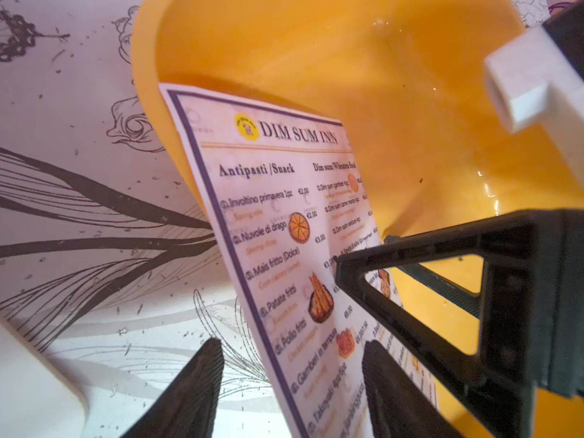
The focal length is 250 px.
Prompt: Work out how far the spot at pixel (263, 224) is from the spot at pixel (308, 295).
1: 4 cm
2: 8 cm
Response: 1

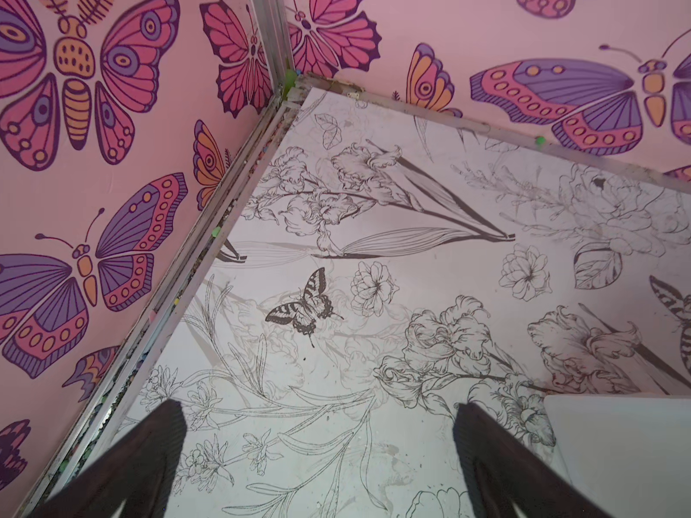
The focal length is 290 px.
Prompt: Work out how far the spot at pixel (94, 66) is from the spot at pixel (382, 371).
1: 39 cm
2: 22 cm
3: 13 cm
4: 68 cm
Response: 1

